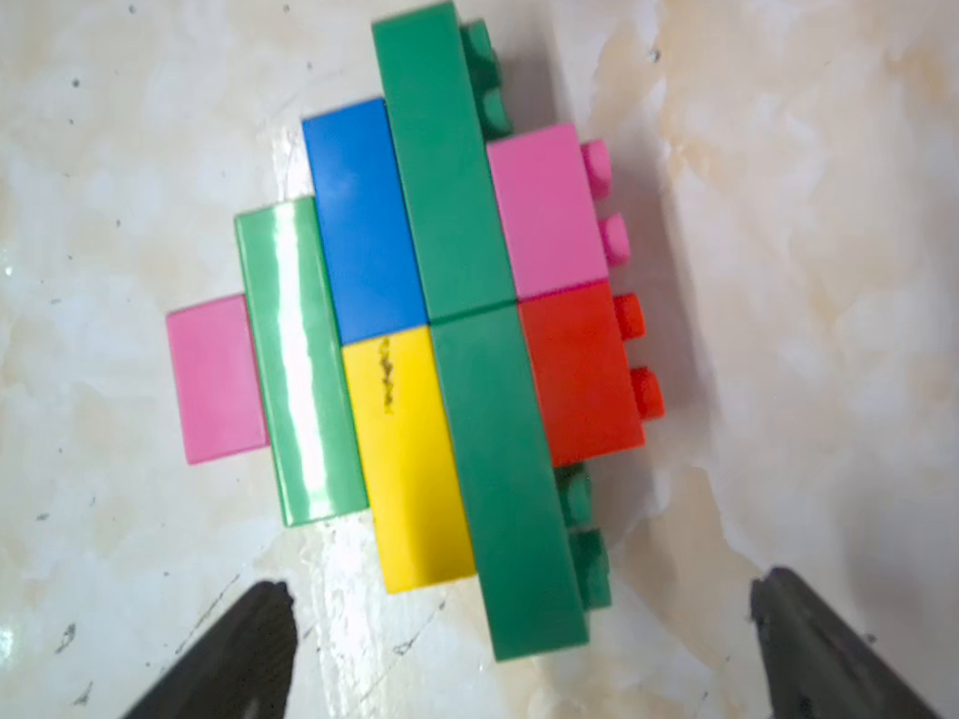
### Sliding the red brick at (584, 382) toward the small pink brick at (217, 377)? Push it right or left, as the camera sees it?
Left

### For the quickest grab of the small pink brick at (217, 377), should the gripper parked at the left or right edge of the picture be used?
Left

